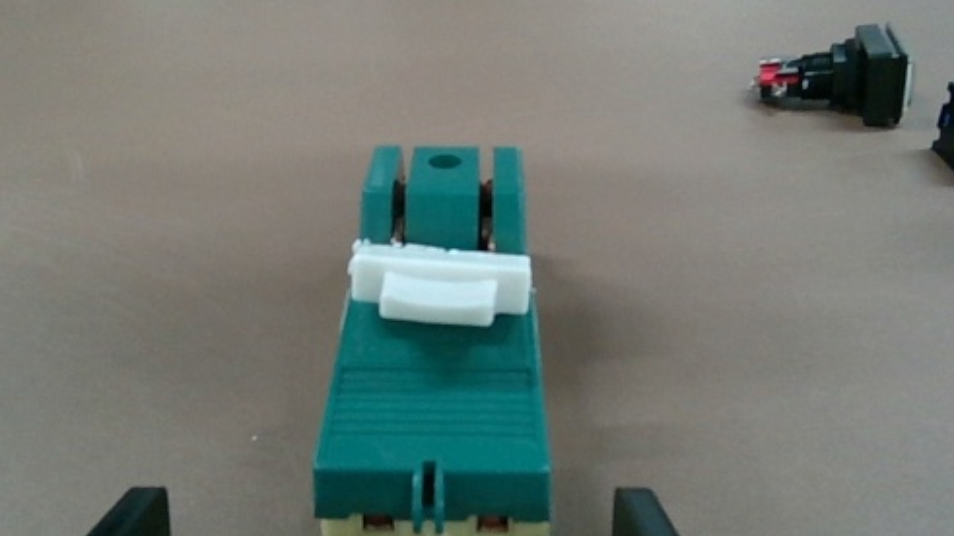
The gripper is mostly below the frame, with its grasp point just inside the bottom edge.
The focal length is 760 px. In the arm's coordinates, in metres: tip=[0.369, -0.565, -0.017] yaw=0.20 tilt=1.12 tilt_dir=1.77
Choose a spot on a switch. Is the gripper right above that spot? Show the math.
Switch: at (434, 397)
Where the gripper would land: (392, 533)
Offset right in the picture ≈ 0.010 m
Offset up in the picture ≈ 0.001 m
Picture right, in the arm's axes = (cos(yaw), sin(yaw)) = (cos(0.20), sin(0.20)) = (0.980, 0.199)
Picture up, in the arm's axes = (-sin(yaw), cos(yaw)) = (-0.199, 0.980)
Move = offset right × picture right + offset up × picture up = 0.010 × (0.980, 0.199) + 0.001 × (-0.199, 0.980) = (0.010, 0.003) m
Goal = tip + move = (0.369, -0.565) + (0.010, 0.003) = (0.379, -0.562) m
Length of the move = √(0.010² + 0.003²) = 0.010 m
Lined up (within 0.02 m)? 0.010 < 0.02, so yes
